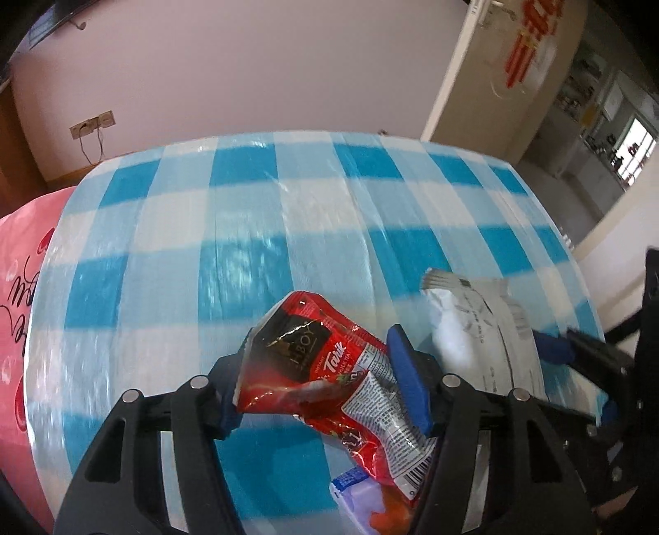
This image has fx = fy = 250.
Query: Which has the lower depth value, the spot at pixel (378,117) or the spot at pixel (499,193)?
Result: The spot at pixel (499,193).
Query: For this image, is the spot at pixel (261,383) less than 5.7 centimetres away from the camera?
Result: No.
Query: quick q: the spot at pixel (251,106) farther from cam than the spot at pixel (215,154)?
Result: Yes.
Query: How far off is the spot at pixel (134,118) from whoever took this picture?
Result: 77.6 centimetres.
